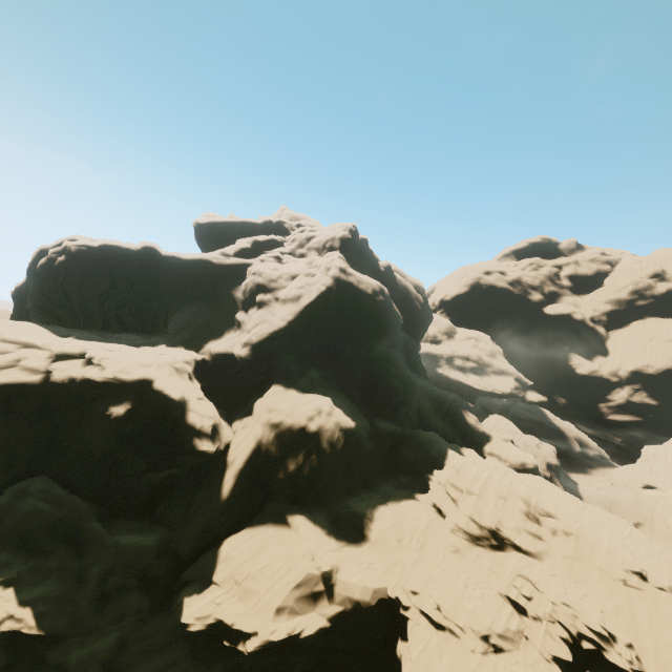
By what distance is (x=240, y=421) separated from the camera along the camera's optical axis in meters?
30.6

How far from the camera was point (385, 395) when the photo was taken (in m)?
40.2

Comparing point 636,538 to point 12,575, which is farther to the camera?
point 636,538

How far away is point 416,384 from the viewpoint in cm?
4406

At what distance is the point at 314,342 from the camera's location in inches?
1592

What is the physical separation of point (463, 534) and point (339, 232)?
43.6m

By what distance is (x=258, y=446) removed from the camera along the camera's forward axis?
2708 centimetres

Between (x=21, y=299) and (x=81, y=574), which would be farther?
(x=21, y=299)

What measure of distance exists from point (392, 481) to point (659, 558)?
21.6m

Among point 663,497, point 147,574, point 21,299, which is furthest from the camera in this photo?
point 663,497

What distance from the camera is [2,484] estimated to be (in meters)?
23.0

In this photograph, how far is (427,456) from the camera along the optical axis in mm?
33969

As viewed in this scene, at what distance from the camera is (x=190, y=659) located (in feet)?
60.3

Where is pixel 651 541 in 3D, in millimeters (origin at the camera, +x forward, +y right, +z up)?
(30938, 29052, -18901)

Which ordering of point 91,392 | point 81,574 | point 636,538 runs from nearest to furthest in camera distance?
point 81,574, point 91,392, point 636,538

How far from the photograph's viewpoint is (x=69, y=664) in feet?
53.6

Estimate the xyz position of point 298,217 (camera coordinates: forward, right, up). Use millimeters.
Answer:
(72938, -8092, 25642)

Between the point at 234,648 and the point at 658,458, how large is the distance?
89.3 metres

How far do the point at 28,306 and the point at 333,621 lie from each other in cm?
5099

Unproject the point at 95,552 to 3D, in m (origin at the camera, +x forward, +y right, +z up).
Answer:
(21.08, -15.12, -13.60)

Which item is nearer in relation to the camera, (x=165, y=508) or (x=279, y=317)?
(x=165, y=508)

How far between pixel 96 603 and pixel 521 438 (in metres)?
69.3

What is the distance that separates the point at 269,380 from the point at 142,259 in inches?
1001
